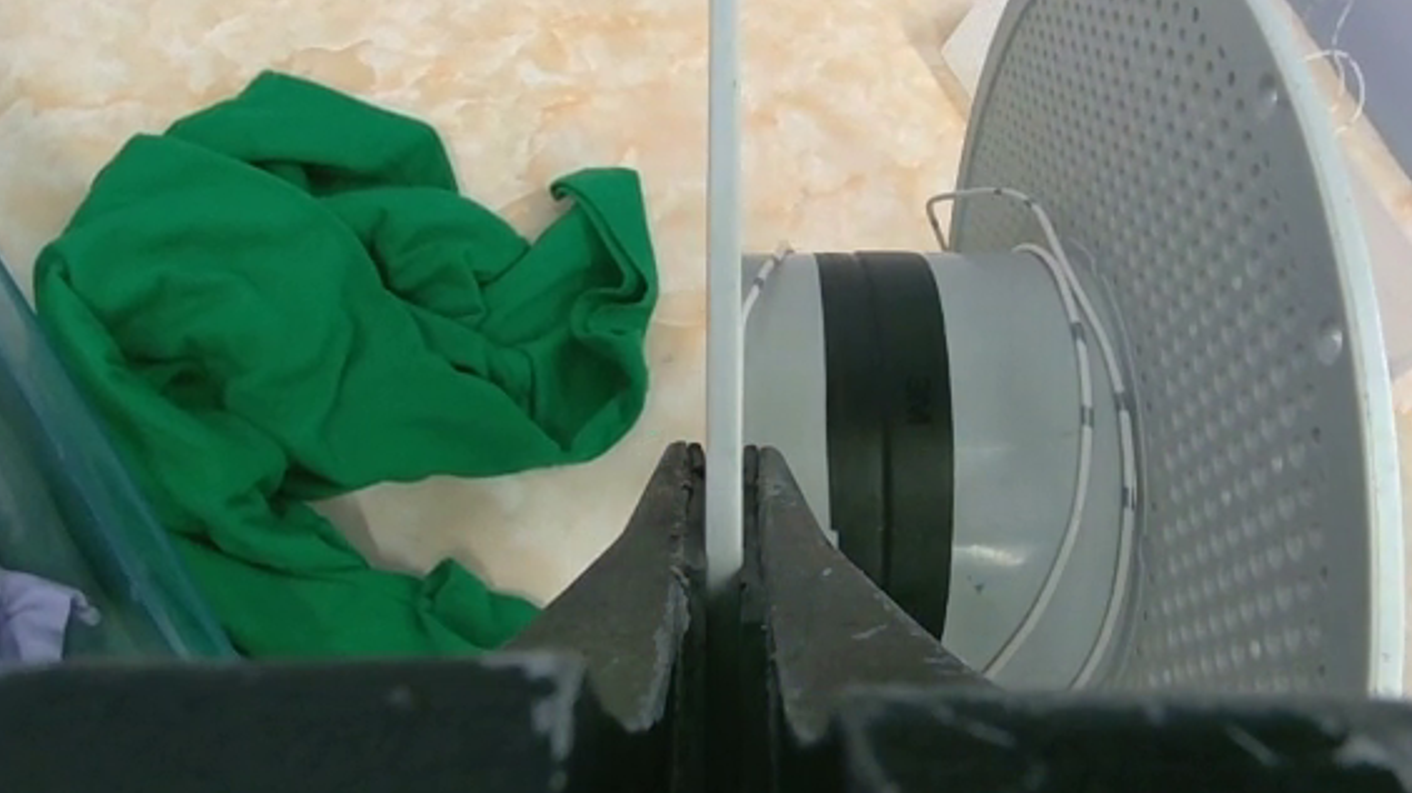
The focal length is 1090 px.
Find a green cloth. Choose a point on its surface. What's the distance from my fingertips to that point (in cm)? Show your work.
Where the fingertips would meet: pixel (728, 471), depth ≈ 14.9 cm
Green cloth: pixel (324, 336), depth ≈ 39.1 cm
Forward = object depth - fingertip depth = 39.1 - 14.9 = 24.2 cm
Right of the fingertips ≈ -14.7 cm
Down from the fingertips ≈ -1.7 cm
Straight-line distance = sqrt(forward^2 + right^2 + down^2) = sqrt(24.2^2 + (-14.7)^2 + (-1.7)^2) = 28.4 cm
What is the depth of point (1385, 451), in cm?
10.2
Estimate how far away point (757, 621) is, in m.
0.09
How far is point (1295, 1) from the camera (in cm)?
79.9
